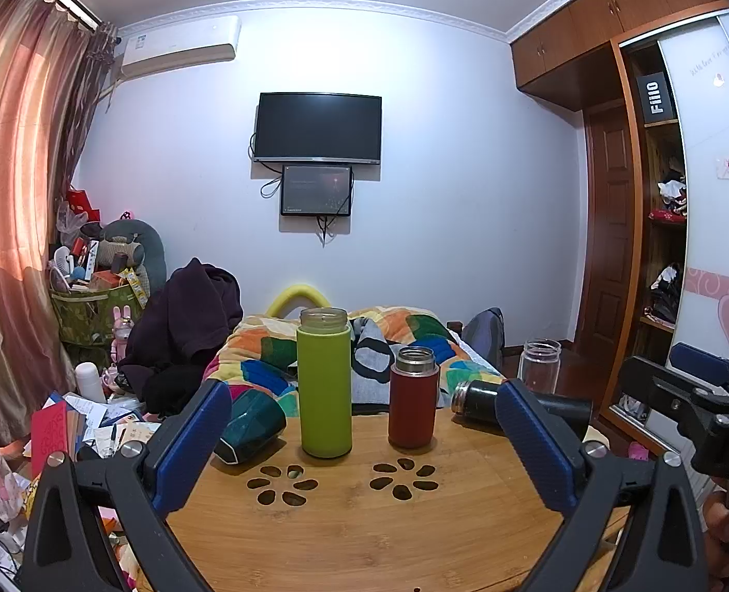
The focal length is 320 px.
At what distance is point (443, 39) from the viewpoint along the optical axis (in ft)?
5.443

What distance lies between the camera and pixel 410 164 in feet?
5.994

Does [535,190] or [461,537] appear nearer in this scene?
[461,537]

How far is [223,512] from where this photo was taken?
23.8 cm

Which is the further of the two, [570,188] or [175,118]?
[570,188]

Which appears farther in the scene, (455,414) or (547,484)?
(455,414)

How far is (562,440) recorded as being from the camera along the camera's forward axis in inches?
2.66

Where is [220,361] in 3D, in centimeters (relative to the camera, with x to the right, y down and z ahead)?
(-38.8, 17.9, 78.4)

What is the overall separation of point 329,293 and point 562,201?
1.899 m

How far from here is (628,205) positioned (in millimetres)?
1600

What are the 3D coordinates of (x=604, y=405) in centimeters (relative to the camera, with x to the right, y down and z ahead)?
(126.3, 58.4, 125.2)

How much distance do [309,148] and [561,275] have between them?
2070mm

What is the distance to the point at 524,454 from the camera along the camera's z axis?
8.1cm

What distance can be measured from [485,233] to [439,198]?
1.334ft

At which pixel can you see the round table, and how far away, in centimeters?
(365,542), 22.1 centimeters

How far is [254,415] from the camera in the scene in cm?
34.3

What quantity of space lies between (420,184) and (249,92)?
1.228m

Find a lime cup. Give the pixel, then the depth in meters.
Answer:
[324, 386], 0.342 meters

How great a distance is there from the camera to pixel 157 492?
0.055 meters
